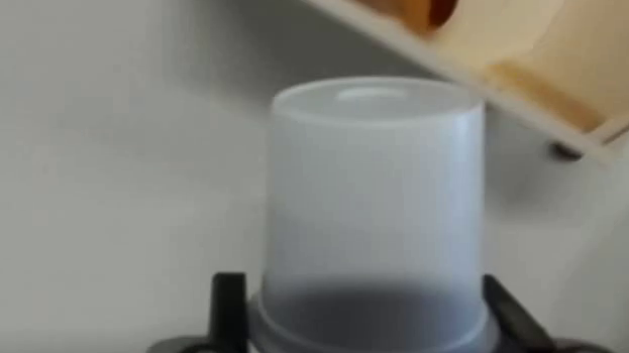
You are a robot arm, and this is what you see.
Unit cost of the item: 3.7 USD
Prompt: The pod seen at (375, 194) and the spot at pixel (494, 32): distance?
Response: 0.132 m

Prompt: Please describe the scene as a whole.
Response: A whitish, tapered plastic container stands with its narrower end upward, between dark gripper parts at the bottom of the view. Part of a light, wood-coloured, box-like object with an orange-brown area appears at the upper right. The background is plain grey and the image is somewhat blurry.

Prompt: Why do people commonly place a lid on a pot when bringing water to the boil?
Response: A lid traps heat and steam, so the water boils sooner.

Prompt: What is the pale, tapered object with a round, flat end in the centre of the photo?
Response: An upside-down plastic cup or pod

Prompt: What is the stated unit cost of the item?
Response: 3.7 USD

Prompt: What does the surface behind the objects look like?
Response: It is a plain, pale grey surface with some soft shadows.

